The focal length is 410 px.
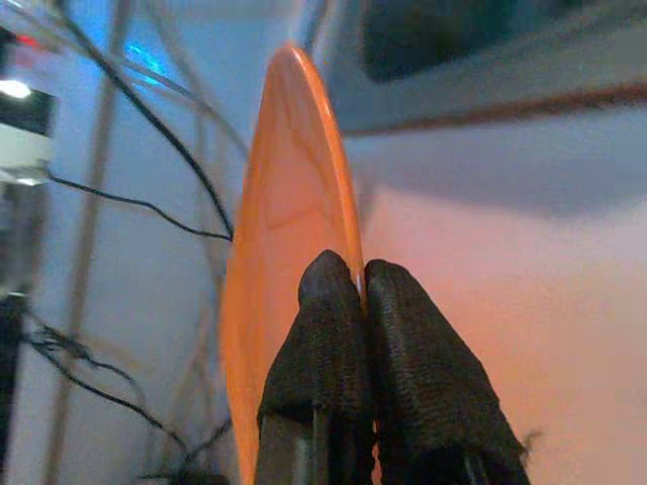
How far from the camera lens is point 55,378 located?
17.26 inches

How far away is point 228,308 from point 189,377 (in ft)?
0.81

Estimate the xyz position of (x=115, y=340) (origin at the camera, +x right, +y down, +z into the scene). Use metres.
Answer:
(-0.231, 0.104, 0.445)

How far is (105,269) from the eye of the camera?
424 mm

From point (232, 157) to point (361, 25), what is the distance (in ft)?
0.60

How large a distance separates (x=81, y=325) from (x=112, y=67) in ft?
0.87

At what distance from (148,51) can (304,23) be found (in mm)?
159

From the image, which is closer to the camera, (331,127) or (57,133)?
(331,127)

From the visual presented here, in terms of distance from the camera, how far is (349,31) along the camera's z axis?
386mm

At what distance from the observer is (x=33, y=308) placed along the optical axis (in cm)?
41.1

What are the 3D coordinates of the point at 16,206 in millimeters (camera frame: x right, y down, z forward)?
(-274, -35, 357)

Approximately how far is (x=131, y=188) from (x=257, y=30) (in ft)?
0.68

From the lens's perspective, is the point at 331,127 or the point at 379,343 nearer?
the point at 379,343

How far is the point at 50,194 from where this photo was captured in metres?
0.39

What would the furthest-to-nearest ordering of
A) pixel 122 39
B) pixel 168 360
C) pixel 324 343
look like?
pixel 168 360 → pixel 122 39 → pixel 324 343

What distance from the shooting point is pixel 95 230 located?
1.353 feet

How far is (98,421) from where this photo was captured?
18.29 inches

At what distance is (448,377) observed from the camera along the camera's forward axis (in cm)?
6.1

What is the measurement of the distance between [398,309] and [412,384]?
0.56 inches

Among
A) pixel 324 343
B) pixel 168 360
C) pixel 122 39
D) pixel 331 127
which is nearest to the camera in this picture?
pixel 324 343

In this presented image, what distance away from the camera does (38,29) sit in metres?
0.37

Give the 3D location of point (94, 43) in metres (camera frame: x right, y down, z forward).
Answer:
(-0.213, -0.187, 0.371)

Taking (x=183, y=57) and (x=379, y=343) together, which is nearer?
(x=379, y=343)
